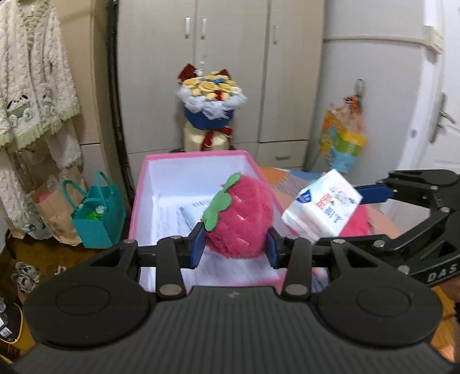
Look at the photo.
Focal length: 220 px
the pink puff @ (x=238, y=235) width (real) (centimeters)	3.0
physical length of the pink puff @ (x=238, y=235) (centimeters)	5.5
